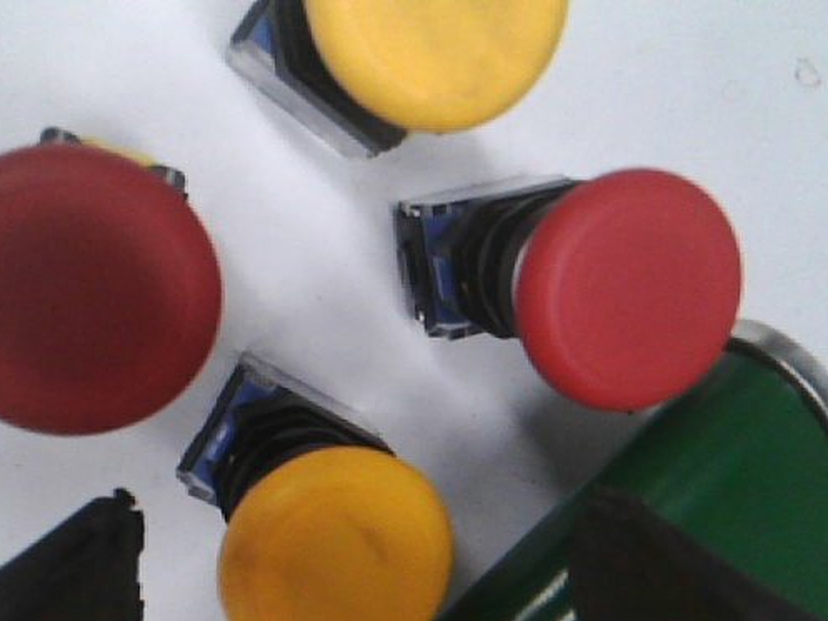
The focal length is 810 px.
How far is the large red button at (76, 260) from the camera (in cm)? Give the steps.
Actual size ≈ 3.8 cm
Edge pixels: (21, 426), (112, 153)
Size in pixels = sqrt((112 - 21)^2 + (426 - 153)^2) = 288 px
Depth = focal length * actual size / size in pixels = 810 * 3.8 / 288 = 10.7 cm
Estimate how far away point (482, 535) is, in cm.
21.9
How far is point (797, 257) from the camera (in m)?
0.229
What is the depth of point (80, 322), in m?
0.107
